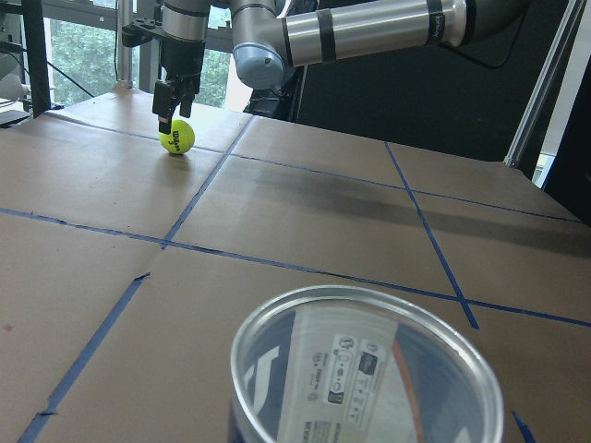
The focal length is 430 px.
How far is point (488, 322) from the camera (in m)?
0.535
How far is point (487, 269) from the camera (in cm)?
66.8
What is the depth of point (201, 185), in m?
0.747
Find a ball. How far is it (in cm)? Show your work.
Pixel: (177, 142)
Opposite edges: (167, 149), (189, 126)
Apparent size = sqrt((189 - 167)^2 + (149 - 126)^2) = 32 px
Physical size ≈ 6.3 cm
Depth = focal length * physical size / apparent size = 430 * 6.3 / 32 = 84.7 cm
